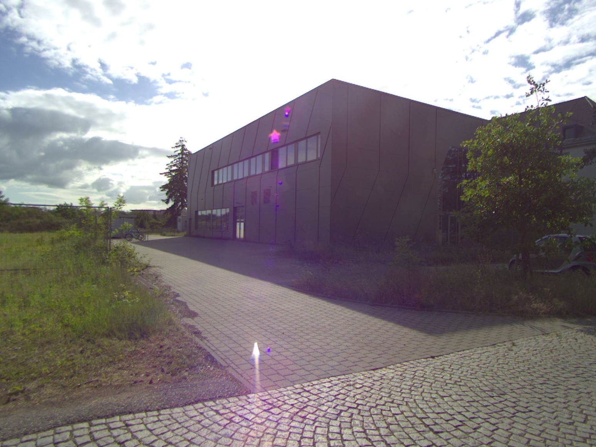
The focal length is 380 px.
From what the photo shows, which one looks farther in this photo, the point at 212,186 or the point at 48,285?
the point at 212,186

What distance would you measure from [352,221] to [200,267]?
13902mm

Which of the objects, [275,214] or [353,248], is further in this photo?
[275,214]

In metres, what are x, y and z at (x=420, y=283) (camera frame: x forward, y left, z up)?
(8.20, -2.58, -1.23)

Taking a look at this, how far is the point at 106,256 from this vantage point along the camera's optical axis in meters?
11.1

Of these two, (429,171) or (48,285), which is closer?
(48,285)

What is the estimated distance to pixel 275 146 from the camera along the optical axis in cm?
3005

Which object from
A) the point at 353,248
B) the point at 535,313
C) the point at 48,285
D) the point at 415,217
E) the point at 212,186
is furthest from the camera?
the point at 212,186

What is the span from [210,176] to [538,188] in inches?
1357

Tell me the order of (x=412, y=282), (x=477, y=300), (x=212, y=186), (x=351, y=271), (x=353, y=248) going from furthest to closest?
(x=212, y=186) → (x=353, y=248) → (x=351, y=271) → (x=412, y=282) → (x=477, y=300)

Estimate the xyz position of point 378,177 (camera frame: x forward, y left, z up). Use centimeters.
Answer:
(2525, -520, 289)

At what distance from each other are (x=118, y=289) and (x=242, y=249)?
11.9 meters

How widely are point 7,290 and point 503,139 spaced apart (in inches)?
483

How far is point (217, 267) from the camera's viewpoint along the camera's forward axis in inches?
466

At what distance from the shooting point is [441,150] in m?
28.7

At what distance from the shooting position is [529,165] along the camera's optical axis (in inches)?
415

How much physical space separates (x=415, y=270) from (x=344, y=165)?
1542cm

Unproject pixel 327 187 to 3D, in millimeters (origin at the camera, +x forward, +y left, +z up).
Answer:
(23314, -1734, 2114)

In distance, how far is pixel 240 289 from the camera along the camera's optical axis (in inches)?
324

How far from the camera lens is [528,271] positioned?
37.1ft

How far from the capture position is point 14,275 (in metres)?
7.97

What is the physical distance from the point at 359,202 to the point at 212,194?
20.5m

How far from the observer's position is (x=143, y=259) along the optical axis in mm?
12864
